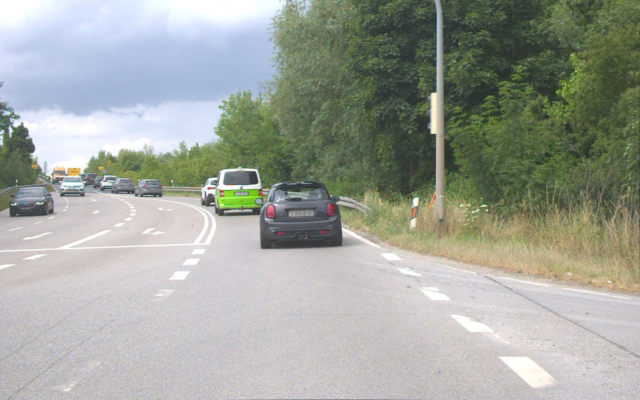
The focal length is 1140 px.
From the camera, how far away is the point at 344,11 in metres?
41.1

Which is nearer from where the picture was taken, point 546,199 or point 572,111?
point 546,199

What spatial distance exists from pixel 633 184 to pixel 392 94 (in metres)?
15.1

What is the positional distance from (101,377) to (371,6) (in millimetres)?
29877

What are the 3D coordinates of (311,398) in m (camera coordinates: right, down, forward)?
(-0.05, 1.42, 8.06)

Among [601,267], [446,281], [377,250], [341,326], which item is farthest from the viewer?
[377,250]

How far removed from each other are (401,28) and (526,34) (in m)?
4.12

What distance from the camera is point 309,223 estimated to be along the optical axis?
23211 millimetres

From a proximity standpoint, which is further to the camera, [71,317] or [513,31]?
[513,31]

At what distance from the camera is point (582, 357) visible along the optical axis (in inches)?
385

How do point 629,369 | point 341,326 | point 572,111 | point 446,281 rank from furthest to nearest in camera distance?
point 572,111
point 446,281
point 341,326
point 629,369

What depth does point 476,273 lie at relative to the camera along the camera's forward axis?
17682mm

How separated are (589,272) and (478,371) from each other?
8.50 m

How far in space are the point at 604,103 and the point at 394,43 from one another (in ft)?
28.5

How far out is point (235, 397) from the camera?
807 cm

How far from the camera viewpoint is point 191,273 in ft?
59.3

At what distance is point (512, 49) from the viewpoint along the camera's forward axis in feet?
121

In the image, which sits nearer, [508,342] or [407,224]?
[508,342]

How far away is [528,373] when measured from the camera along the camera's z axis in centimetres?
902

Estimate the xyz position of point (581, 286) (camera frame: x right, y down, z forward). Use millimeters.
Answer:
(3728, 1273, 16140)

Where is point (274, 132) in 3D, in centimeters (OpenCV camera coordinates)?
(-286, -421, 7614)

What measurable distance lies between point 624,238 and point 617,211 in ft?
10.5

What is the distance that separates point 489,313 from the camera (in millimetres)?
13007
